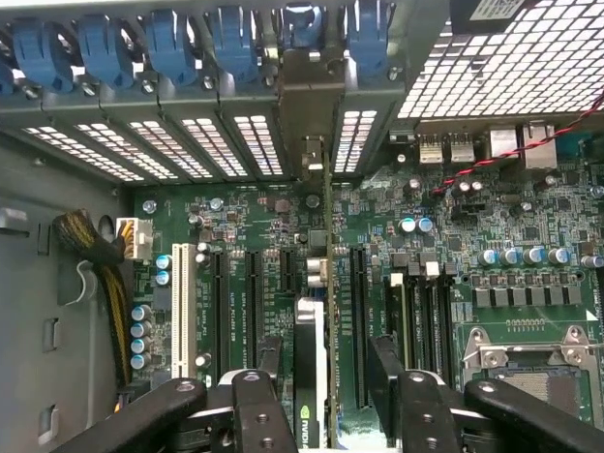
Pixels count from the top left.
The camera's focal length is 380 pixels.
Query: ok so the motherboard at 460,237 and the gpu at 309,381, which one is further away from the camera in this shot
Result: The motherboard.
Query: Depth of the processor socket at 538,372 minus depth of pixel 367,89?
Result: 87 millimeters.
Query: Of pixel 400,48 and pixel 290,365, which sits deeper in the scene?
Result: Pixel 290,365.
Query: How far off is the motherboard at 460,237 from pixel 290,365?
Result: 127 millimeters.
Query: What is the direct line distance between the gpu at 309,381 and the processor socket at 538,372?
Result: 152 millimeters.
Query: I'm checking: pixel 76,130 further than 90 millimeters from the camera? (yes/no)
Result: Yes.
Query: Depth of pixel 211,238 from the viewer?
Result: 235 millimeters.
